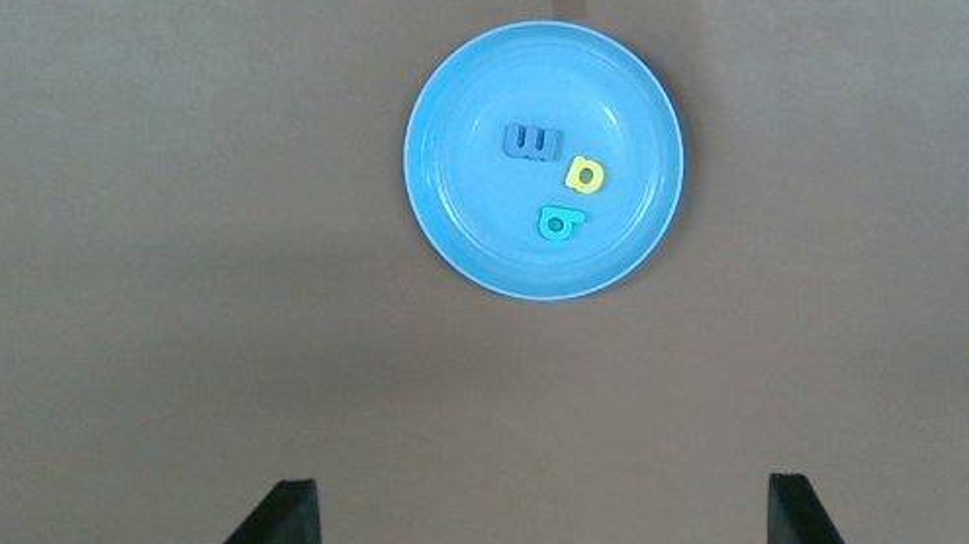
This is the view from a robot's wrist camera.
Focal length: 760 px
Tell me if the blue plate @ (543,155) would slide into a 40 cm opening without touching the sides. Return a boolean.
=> True
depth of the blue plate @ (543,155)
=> Approximately 55.1 cm.
